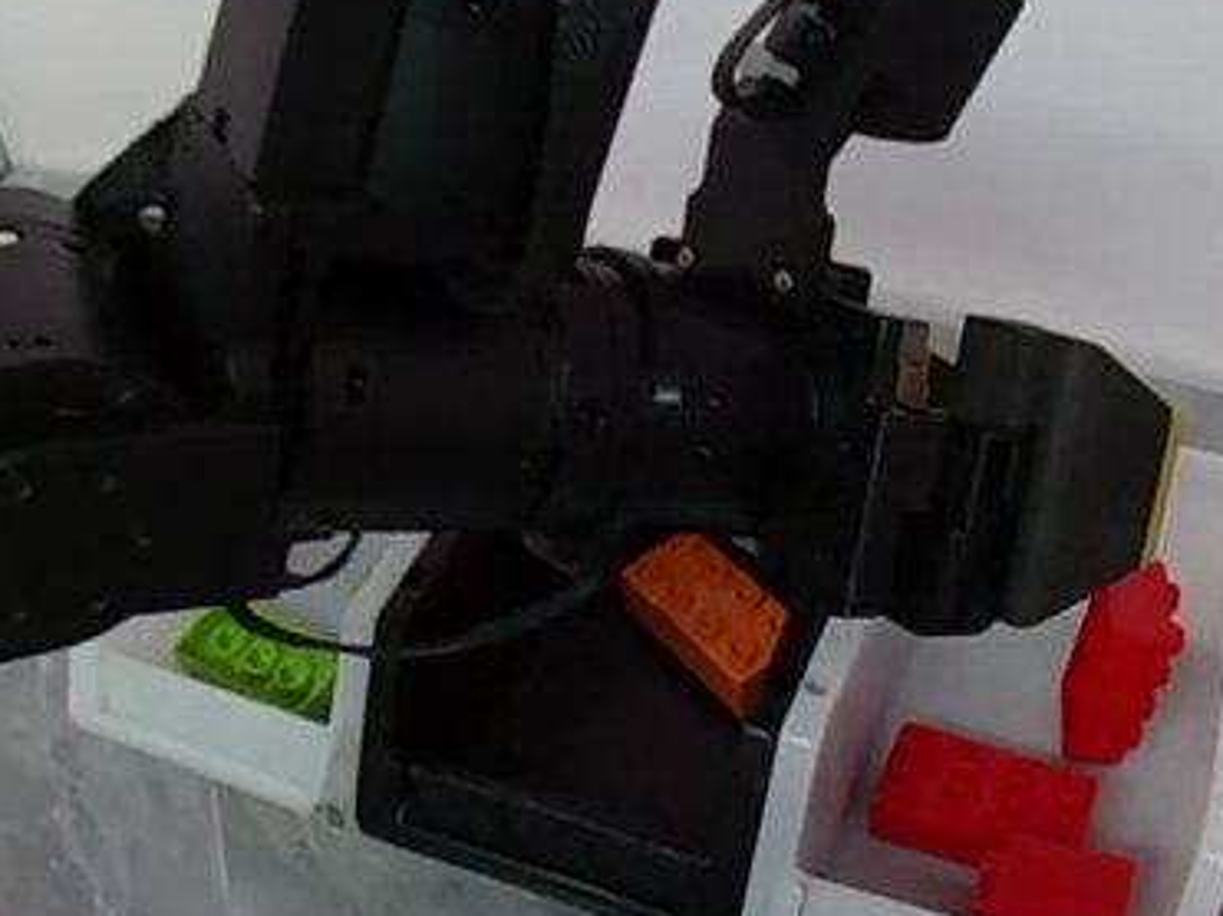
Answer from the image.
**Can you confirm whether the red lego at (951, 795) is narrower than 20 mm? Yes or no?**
no

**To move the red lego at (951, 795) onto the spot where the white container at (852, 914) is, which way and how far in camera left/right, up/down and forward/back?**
35 mm left / 26 mm down / 43 mm back

